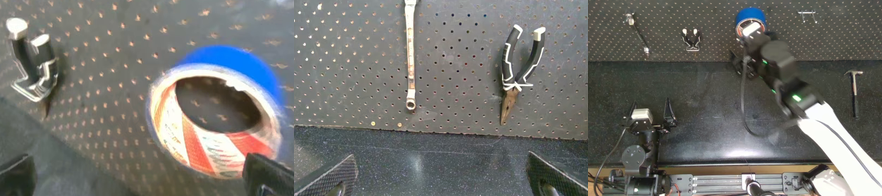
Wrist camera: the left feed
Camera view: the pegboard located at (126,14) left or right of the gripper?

left

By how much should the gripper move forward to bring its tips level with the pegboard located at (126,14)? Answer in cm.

about 13.1 centimeters

